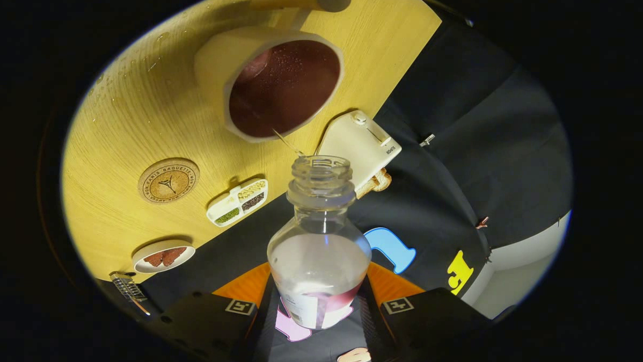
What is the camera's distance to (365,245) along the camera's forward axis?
97mm

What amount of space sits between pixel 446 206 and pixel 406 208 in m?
0.341

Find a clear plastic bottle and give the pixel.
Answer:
(319, 243)

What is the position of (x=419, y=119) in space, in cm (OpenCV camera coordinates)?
(58.3, -42.6, 87.5)

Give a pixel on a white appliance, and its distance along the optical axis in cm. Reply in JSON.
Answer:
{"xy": [359, 146], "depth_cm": 34.7}

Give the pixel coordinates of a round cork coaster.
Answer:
[168,181]

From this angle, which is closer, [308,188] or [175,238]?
[308,188]

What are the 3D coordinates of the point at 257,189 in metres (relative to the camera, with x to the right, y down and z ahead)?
(-0.131, 0.019, 0.345)

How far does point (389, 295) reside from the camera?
0.247 feet

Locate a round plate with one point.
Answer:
(163, 256)

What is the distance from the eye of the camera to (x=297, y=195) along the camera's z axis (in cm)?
8.5

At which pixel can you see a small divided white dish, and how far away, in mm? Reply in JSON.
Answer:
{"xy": [238, 202], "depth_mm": 312}

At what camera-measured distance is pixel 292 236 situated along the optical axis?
9.3 cm

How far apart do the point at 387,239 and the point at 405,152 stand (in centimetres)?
56.6

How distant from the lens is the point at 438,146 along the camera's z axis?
2.904ft

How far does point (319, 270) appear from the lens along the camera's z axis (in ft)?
0.266

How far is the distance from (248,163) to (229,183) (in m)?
0.054

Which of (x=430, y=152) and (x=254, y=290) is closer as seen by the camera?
(x=254, y=290)

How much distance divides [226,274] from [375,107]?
0.828m

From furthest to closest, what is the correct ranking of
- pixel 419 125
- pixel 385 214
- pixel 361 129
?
pixel 419 125
pixel 385 214
pixel 361 129

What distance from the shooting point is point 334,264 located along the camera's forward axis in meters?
0.083

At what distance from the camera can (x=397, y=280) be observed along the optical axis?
0.301 feet

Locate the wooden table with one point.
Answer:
(133, 104)
